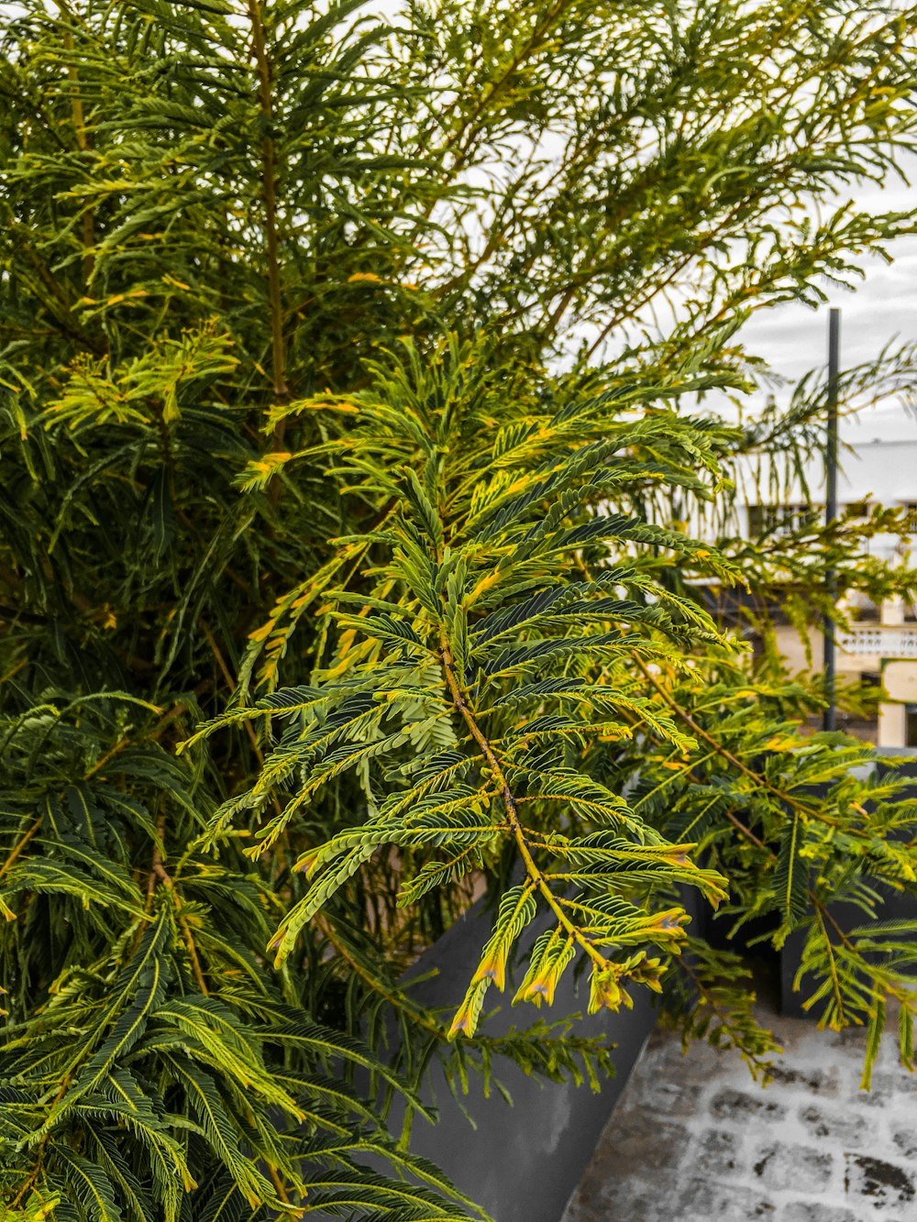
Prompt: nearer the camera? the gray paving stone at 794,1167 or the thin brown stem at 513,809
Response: It looks like the thin brown stem is nearer.

